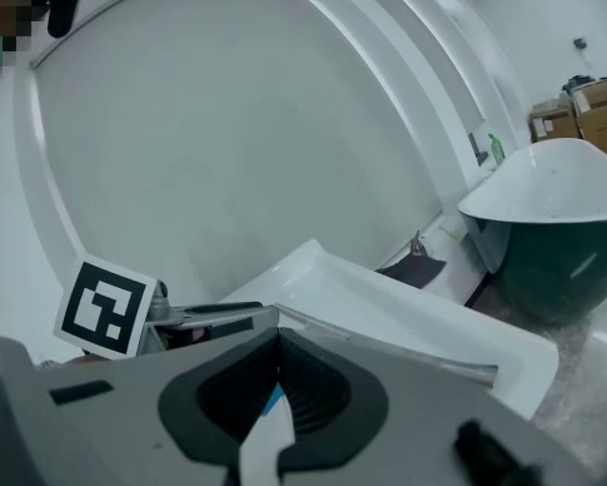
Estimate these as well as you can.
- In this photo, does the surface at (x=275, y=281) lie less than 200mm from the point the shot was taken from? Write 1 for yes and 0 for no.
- 0
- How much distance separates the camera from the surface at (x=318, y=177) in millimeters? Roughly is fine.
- 726mm
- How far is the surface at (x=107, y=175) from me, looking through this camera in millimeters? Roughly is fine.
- 464mm
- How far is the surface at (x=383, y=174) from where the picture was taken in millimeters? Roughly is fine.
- 827mm
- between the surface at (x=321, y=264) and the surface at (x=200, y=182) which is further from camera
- the surface at (x=200, y=182)
